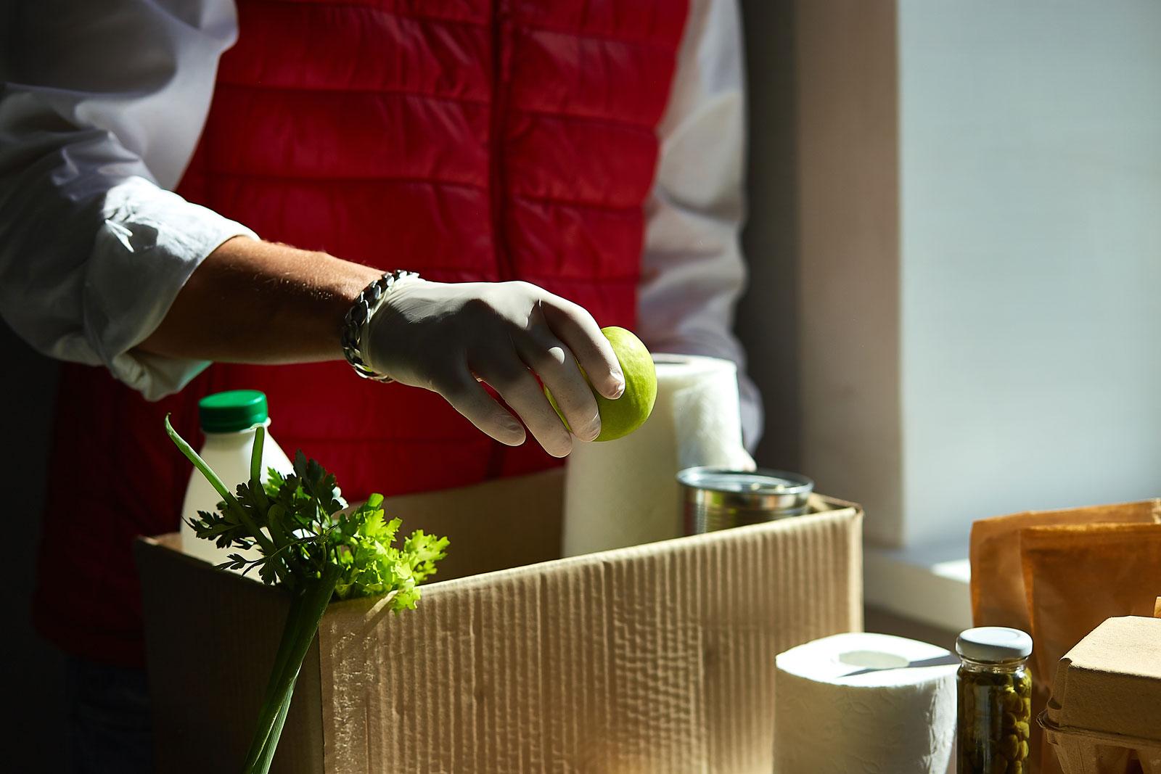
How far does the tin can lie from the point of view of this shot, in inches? 40.5
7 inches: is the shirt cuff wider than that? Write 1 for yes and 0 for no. 0
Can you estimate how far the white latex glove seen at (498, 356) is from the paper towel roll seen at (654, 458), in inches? 8.4
